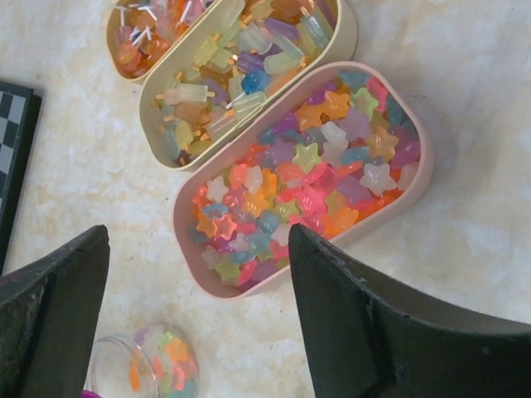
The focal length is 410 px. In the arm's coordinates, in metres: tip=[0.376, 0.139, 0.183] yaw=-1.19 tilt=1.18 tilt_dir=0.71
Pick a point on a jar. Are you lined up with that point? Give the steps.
Jar: at (144, 364)
Spot straight below the gripper: (349, 244)
Offset right in the image ≈ -0.192 m
Offset up in the image ≈ -0.106 m
Image right, in the arm's axes = (cos(yaw), sin(yaw)) = (cos(-1.19), sin(-1.19)) = (0.372, -0.928)
Image up, in the arm's axes = (-sin(yaw), cos(yaw)) = (0.928, 0.372)
Move = offset right × image right + offset up × image up = -0.192 × (0.372, -0.928) + (-0.106) × (0.928, 0.372) = (-0.170, 0.139) m
Target = tip + move = (0.376, 0.139) + (-0.170, 0.139) = (0.206, 0.278) m
Distance to move = √((-0.170)² + 0.139²) = 0.220 m
Lined up (within 0.02 m)? 0.220 ≥ 0.02, so no
